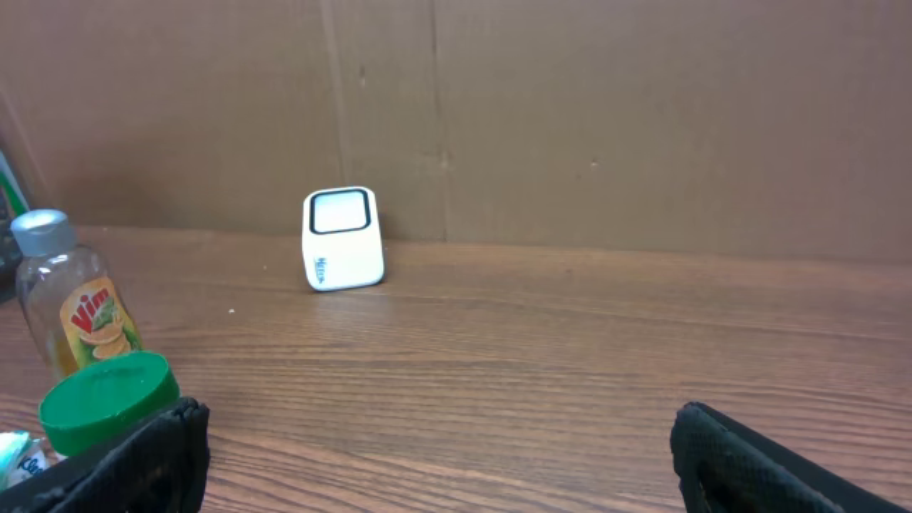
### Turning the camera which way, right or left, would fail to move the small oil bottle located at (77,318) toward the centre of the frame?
right

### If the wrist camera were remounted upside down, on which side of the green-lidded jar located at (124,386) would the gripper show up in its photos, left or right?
left

